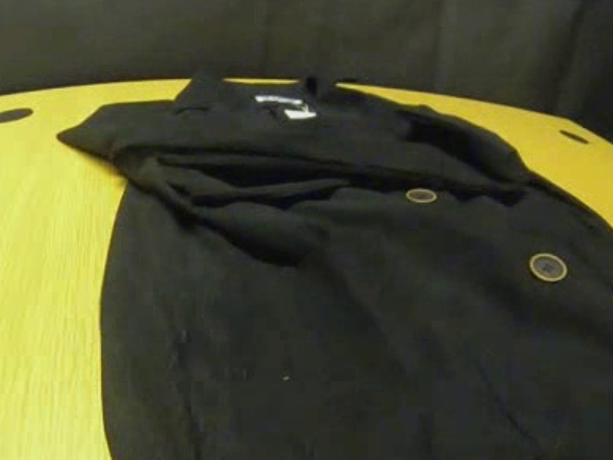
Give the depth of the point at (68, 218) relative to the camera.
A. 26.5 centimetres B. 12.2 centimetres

A.

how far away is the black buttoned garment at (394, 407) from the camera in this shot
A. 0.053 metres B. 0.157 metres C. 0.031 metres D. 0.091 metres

B.

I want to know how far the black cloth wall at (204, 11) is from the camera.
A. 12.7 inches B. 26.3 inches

B.

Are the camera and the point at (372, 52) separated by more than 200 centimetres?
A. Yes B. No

B.

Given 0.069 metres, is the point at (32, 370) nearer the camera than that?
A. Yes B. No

B.

